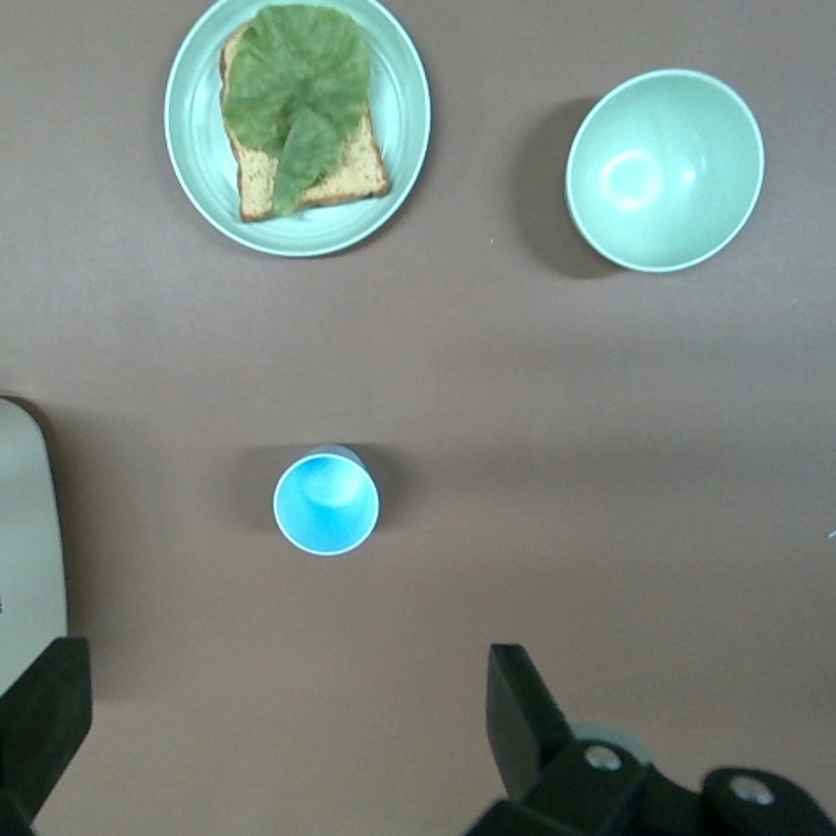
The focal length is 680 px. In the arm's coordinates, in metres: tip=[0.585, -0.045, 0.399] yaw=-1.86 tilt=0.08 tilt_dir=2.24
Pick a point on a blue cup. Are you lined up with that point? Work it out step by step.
Blue cup: pixel (324, 497)
Where the gripper would land: (343, 424)
Gap right in the picture ~ -0.017 m
Gap up in the picture ~ -0.059 m
Picture right, in the arm's axes = (cos(yaw), sin(yaw)) = (cos(-1.86), sin(-1.86)) = (-0.285, -0.958)
Picture up, in the arm's axes = (-sin(yaw), cos(yaw)) = (0.958, -0.285)
Move = gap right * picture right + gap up * picture up = -0.017 * (-0.285, -0.958) + (-0.059) * (0.958, -0.285) = (-0.052, 0.033) m
New position = tip + move = (0.585, -0.045) + (-0.052, 0.033) = (0.533, -0.012) m
Length of the move = sqrt((-0.052)**2 + 0.033**2) = 0.062 m
Lined up (within 0.02 m)? 0.062 >= 0.02, so no
